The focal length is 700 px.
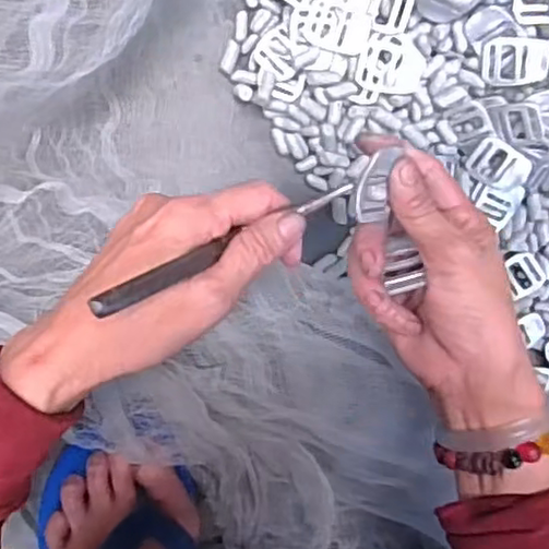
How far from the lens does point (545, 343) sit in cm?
50.7

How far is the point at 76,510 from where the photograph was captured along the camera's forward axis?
1.510 feet

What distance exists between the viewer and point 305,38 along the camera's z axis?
1.415ft

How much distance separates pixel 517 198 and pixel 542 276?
0.06 m

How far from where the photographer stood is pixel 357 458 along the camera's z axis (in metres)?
0.44

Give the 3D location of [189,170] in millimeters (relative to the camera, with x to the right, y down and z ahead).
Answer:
(-55, -68, 454)

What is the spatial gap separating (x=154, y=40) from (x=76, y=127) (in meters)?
0.07

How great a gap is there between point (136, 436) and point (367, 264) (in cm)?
18.4

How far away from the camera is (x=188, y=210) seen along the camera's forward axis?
11.92 inches

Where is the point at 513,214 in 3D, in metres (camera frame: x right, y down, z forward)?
(0.165, -0.042, 0.484)

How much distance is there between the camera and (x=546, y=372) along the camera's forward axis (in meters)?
0.51

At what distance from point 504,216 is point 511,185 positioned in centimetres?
2.5

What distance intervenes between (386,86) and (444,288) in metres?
0.16

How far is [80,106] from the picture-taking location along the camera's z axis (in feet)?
1.42

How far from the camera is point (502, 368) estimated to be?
1.095 ft

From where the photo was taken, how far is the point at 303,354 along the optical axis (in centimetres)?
44.1

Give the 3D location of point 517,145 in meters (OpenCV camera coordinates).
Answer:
(0.157, -0.083, 0.450)
